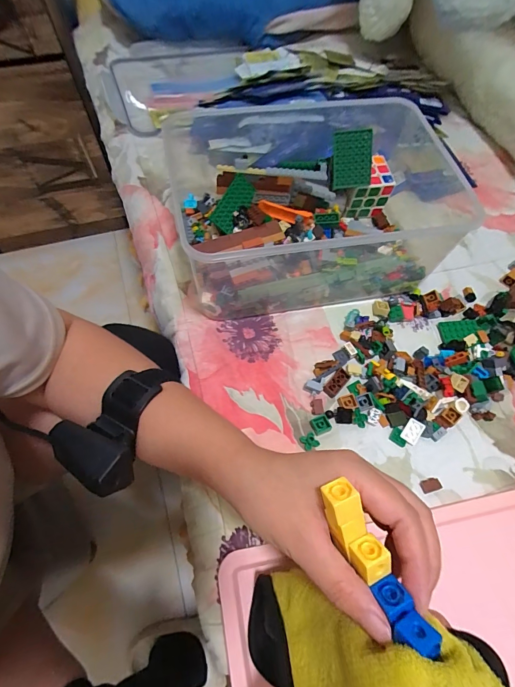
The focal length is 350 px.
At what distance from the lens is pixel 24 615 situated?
1.265 feet

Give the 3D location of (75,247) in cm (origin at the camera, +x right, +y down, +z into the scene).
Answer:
(-55.6, -29.1, 107.0)

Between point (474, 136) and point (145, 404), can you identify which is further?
point (474, 136)

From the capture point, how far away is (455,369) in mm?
388

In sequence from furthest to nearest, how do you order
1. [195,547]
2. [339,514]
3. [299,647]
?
[195,547] → [299,647] → [339,514]

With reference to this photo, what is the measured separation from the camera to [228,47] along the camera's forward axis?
28.26 inches

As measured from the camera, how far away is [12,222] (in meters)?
0.96

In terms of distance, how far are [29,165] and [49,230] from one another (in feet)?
0.62

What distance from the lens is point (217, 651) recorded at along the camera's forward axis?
0.919ft

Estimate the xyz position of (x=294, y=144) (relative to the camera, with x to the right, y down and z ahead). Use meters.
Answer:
(0.053, -0.279, 0.500)

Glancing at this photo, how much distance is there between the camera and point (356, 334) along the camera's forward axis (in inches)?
16.11

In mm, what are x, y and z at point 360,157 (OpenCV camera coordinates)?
(130, -234, 448)

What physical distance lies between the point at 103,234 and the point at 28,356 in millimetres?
939

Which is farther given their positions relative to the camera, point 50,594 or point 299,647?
point 50,594

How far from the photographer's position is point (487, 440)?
35.9cm

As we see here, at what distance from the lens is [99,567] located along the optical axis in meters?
0.69

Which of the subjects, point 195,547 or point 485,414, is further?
point 485,414

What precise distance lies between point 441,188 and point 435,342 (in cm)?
26.9

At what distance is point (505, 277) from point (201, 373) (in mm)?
422

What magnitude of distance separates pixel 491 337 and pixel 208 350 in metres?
0.35

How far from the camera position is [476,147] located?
23.44 inches

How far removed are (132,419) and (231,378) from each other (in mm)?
132

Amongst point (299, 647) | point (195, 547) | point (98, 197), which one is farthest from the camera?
point (98, 197)
